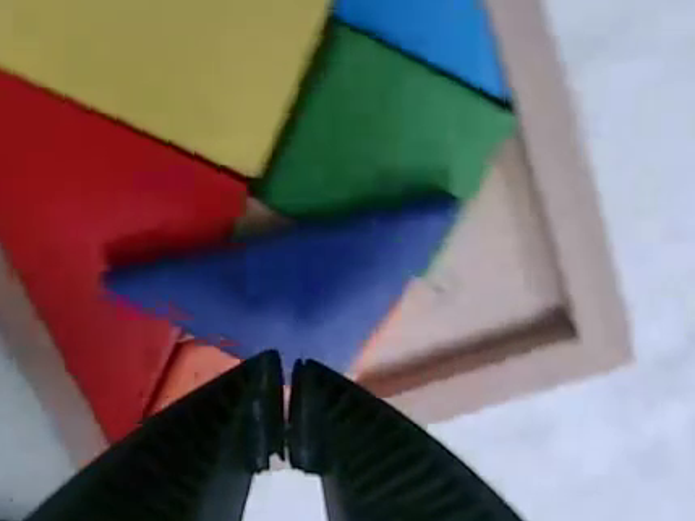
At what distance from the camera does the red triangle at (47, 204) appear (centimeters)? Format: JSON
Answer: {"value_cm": 13.3}
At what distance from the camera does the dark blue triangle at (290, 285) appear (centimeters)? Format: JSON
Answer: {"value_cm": 13.7}
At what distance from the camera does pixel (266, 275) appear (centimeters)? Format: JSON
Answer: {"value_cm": 13.7}
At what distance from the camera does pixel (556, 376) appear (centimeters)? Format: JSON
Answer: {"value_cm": 15.5}
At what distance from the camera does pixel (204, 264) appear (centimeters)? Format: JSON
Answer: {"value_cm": 13.5}
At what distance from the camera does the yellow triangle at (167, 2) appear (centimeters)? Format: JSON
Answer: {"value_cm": 12.2}
